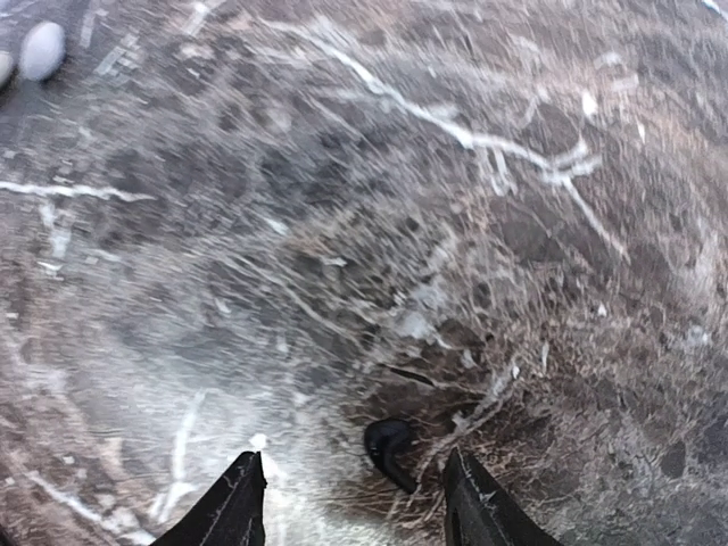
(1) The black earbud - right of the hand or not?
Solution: Yes.
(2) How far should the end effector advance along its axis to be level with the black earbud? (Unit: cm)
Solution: 3.5
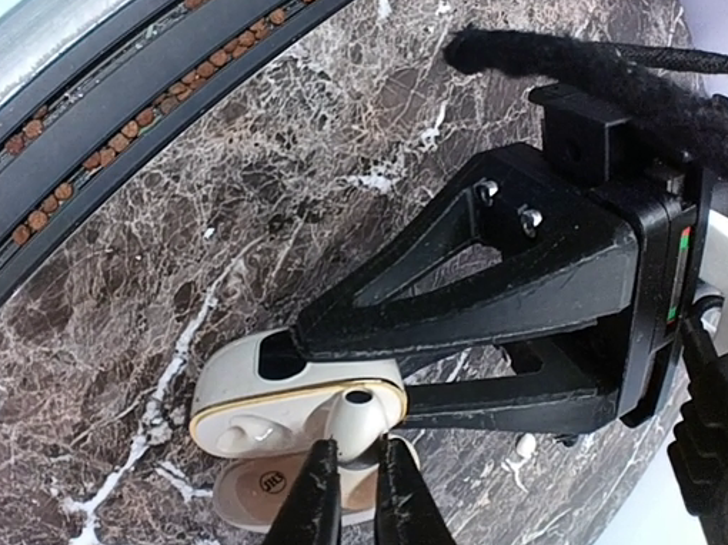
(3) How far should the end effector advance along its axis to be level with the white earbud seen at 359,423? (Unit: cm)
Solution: 1.0
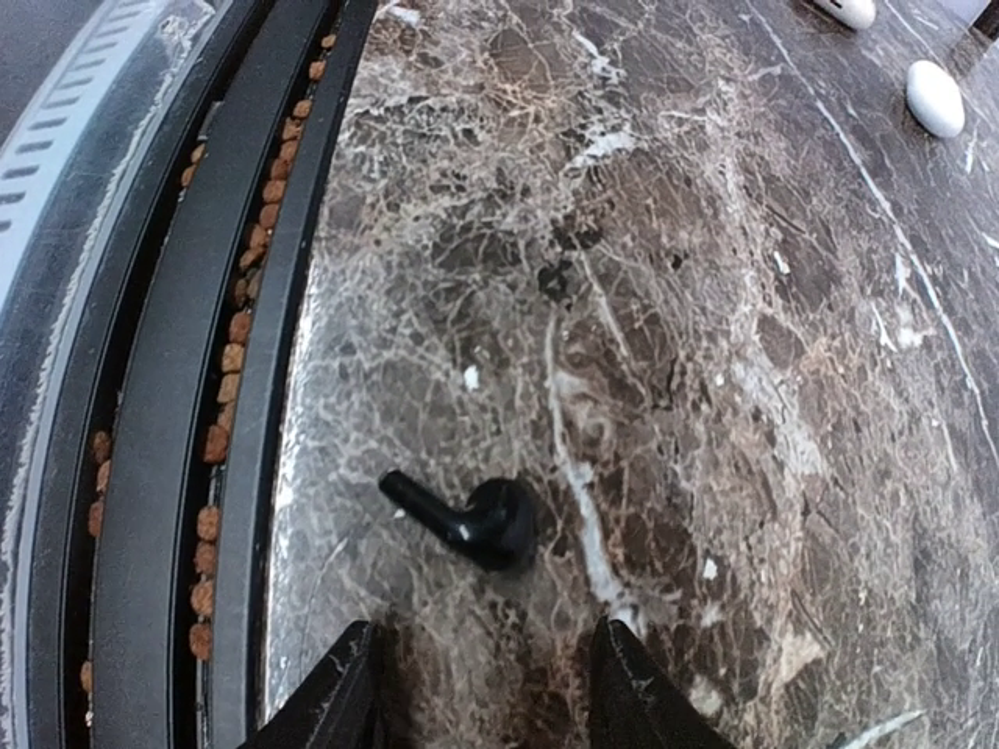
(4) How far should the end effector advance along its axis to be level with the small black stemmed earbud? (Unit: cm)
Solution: 1.4
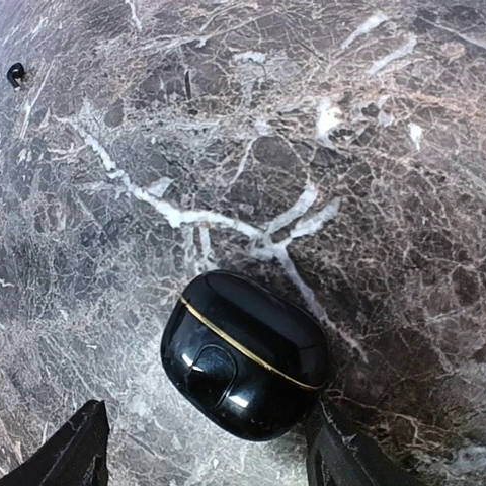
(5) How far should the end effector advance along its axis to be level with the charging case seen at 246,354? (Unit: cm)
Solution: 0.7
